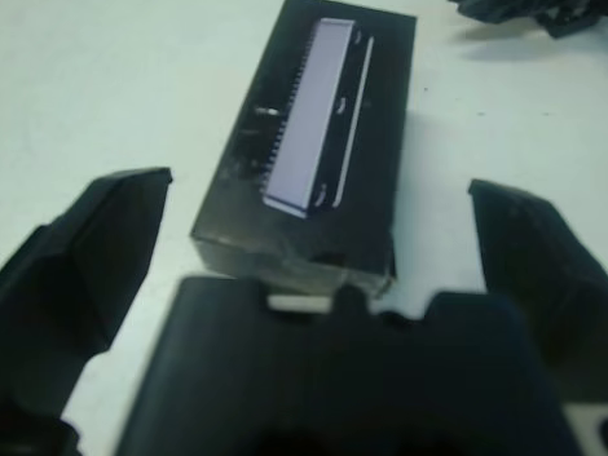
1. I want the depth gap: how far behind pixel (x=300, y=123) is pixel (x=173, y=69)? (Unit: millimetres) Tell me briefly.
Roughly 69 mm.
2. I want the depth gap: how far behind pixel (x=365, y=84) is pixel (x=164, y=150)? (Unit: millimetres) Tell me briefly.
Roughly 37 mm.
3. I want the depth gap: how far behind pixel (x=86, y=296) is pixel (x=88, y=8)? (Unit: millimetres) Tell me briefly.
Roughly 138 mm.
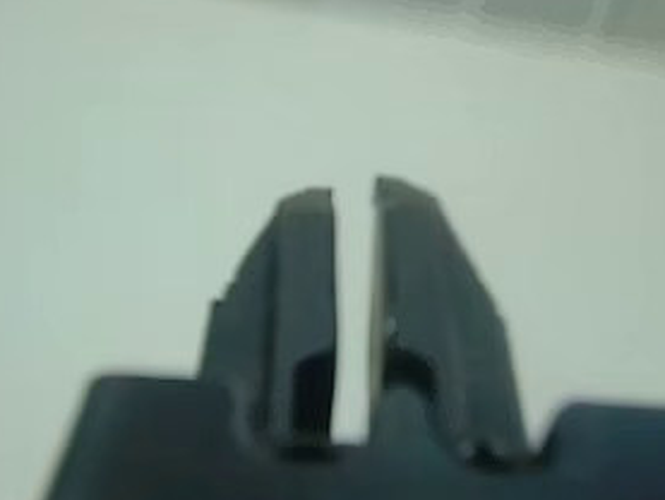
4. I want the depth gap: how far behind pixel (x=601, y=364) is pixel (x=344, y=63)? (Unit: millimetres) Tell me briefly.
Roughly 232 mm.
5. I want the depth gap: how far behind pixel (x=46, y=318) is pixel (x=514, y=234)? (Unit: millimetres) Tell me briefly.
Roughly 129 mm.
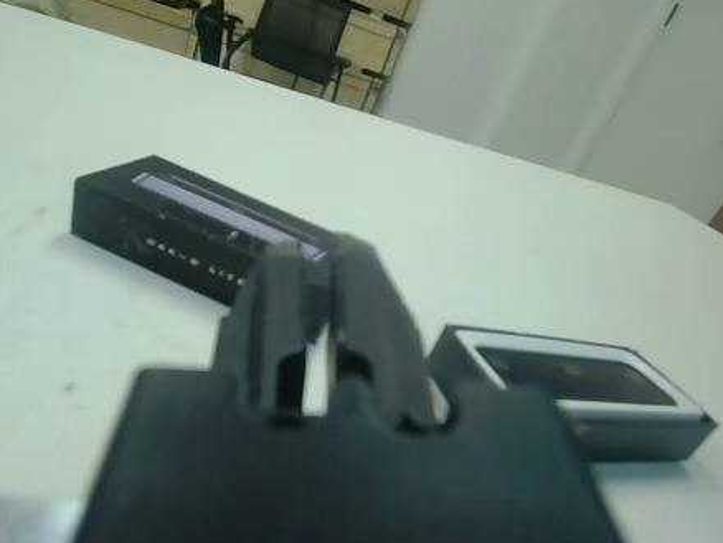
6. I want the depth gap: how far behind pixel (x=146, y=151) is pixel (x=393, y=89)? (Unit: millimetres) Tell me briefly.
Roughly 2483 mm.
